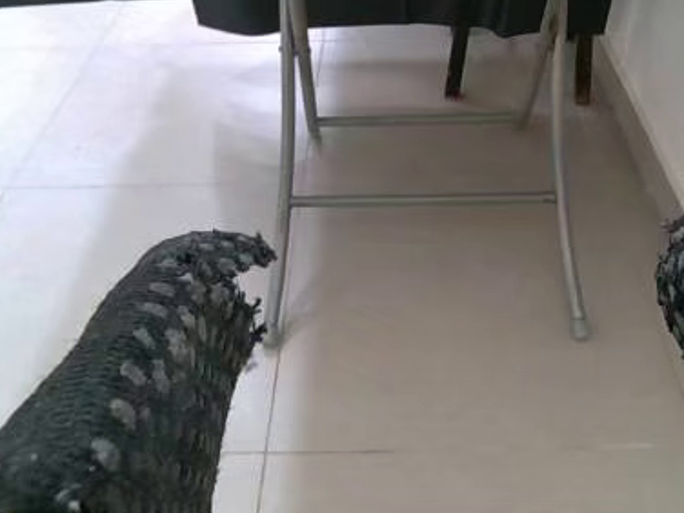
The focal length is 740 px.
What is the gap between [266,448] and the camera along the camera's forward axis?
1.060 m

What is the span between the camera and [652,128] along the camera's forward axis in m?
1.326

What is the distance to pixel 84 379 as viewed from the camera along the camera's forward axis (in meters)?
0.071

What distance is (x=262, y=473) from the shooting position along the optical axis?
1.033 meters

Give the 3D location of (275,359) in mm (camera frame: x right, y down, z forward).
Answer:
(-102, 160, 1181)

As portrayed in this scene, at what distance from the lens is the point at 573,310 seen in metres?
1.189

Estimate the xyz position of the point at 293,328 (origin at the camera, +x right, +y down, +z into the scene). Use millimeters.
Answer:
(-77, 116, 1225)

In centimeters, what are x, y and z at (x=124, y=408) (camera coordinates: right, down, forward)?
(-2.0, 1.4, 6.9)

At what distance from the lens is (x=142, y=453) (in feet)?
0.228

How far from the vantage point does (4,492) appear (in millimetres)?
66

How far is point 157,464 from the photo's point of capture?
72mm

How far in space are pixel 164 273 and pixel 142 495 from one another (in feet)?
0.084

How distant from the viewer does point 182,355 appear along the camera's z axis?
8.0 centimetres
